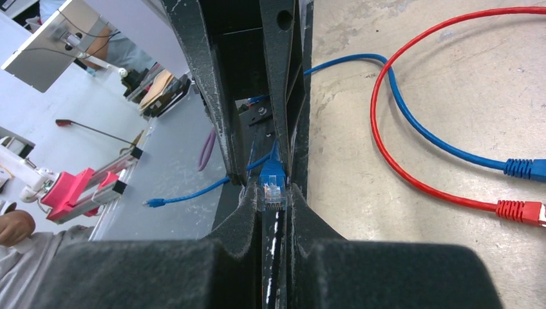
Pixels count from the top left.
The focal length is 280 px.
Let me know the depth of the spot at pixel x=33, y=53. 997 millimeters.
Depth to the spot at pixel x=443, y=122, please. 254 millimeters.
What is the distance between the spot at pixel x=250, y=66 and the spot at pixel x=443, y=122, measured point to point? 184 millimeters.
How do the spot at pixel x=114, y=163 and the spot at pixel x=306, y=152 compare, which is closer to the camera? The spot at pixel x=306, y=152.
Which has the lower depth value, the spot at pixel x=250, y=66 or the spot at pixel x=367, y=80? The spot at pixel x=250, y=66.
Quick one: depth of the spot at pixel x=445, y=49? 297 millimeters.
